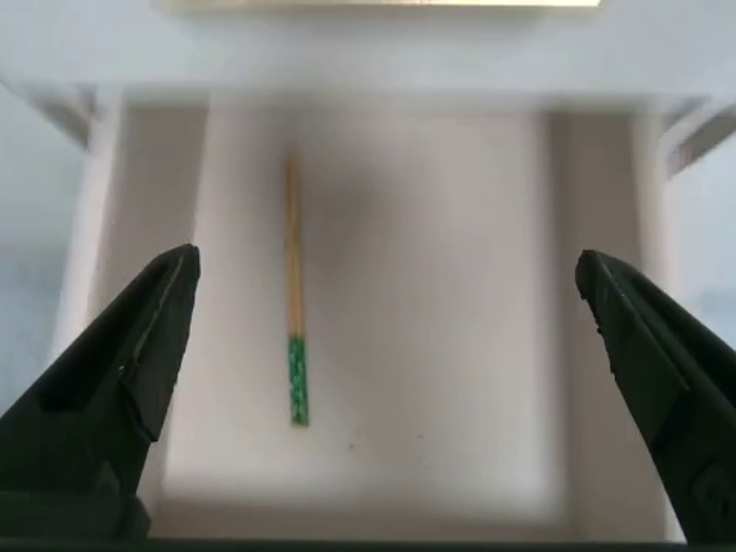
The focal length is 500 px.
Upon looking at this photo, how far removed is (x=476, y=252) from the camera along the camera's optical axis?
1.276 feet

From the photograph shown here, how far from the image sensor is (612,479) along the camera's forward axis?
0.322 m

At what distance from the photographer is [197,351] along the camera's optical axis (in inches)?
15.31

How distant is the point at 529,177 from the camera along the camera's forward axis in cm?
40.4

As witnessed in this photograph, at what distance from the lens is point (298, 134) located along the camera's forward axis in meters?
0.401

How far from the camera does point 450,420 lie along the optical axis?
0.381m

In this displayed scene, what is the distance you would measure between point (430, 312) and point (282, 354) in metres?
0.119

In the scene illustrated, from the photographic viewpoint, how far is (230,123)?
1.328 feet

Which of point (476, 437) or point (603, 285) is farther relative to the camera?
point (476, 437)

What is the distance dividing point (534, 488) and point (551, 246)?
0.597ft

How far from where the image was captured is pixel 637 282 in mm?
107

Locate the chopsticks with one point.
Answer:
[293,292]

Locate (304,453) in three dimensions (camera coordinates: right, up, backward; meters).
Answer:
(-0.049, -0.136, -0.382)

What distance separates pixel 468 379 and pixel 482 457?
58 mm

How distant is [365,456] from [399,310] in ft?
0.373

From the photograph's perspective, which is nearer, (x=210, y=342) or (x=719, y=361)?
(x=719, y=361)

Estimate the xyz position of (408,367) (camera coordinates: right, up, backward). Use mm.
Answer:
(31, -70, -387)
